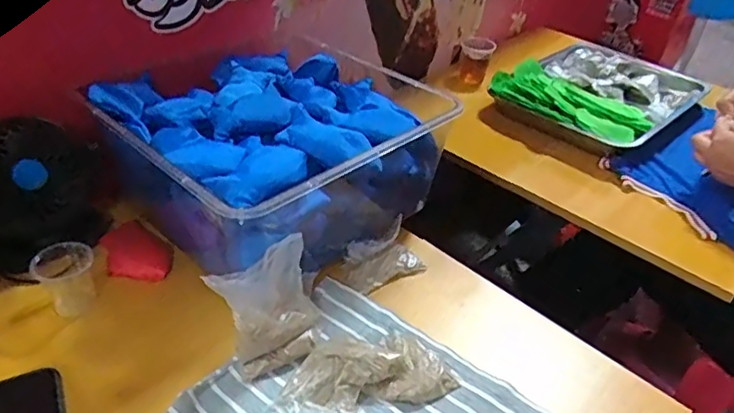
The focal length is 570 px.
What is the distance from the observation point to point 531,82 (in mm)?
981

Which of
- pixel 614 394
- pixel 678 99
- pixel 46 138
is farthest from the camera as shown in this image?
pixel 678 99

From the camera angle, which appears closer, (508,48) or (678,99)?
(678,99)

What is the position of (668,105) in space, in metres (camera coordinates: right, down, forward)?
(0.542, -0.182, 1.028)

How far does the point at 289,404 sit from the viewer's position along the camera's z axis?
45.9 centimetres

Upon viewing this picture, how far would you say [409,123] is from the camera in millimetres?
600

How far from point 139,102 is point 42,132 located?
99 mm

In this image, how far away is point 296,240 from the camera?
456 millimetres

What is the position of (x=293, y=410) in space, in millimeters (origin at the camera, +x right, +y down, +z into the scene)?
(-58, 162, 455)

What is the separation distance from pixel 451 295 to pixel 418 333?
0.255ft

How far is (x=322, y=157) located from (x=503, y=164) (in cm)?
48.2

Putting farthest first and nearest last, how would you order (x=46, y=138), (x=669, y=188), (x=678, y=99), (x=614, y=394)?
(x=678, y=99), (x=669, y=188), (x=46, y=138), (x=614, y=394)

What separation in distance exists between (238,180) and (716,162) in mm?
637

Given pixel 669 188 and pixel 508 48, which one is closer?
pixel 669 188

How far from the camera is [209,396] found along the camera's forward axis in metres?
0.460

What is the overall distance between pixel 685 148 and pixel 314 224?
0.607 metres

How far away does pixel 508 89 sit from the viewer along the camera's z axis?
95.4 cm

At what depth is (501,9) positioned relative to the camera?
1.208m

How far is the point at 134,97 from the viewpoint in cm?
60.1

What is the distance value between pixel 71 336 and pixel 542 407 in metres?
0.408

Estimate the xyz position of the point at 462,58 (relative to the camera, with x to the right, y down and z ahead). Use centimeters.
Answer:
(18.1, -27.9, 108.1)

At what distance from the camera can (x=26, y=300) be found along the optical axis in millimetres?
532
